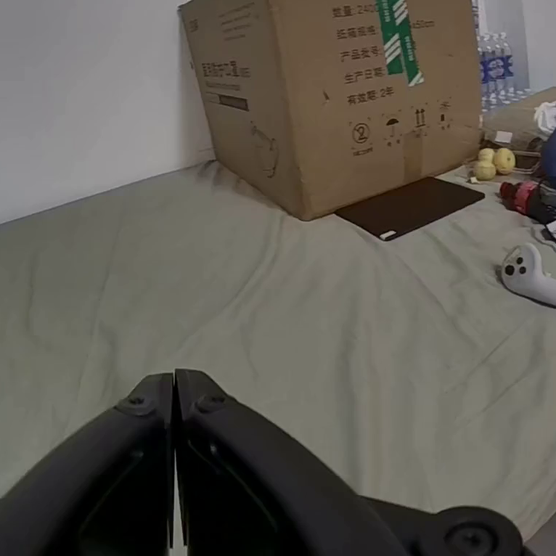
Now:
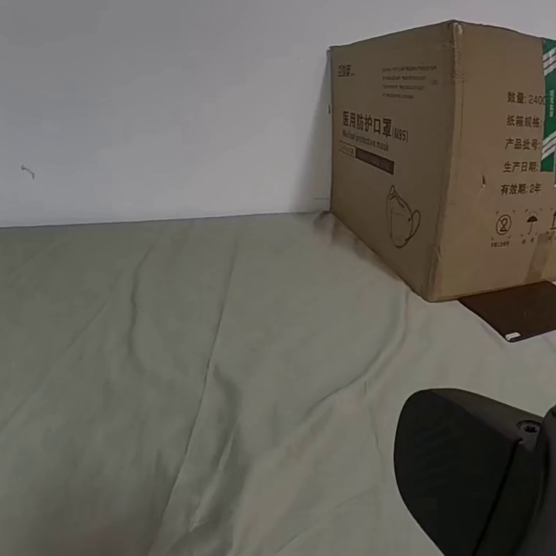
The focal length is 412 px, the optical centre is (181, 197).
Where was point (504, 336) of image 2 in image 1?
[379, 237]
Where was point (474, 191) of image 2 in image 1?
[319, 108]
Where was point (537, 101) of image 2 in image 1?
[367, 10]
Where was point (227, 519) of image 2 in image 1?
hidden
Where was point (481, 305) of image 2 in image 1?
[356, 213]
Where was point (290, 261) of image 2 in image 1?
[173, 214]
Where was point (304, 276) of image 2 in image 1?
[184, 224]
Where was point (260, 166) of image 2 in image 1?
[138, 133]
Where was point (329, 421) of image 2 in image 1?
[201, 347]
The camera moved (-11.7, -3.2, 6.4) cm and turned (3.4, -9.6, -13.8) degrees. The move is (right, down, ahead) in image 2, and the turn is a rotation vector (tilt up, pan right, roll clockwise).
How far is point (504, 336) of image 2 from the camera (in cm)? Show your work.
In image 1: (379, 237)
Lens distortion: too large to triangulate
Depth by eye ≈ 50.9 cm
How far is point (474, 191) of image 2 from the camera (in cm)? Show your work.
In image 1: (319, 108)
Lens distortion: too large to triangulate
Depth by eye ≈ 59.8 cm
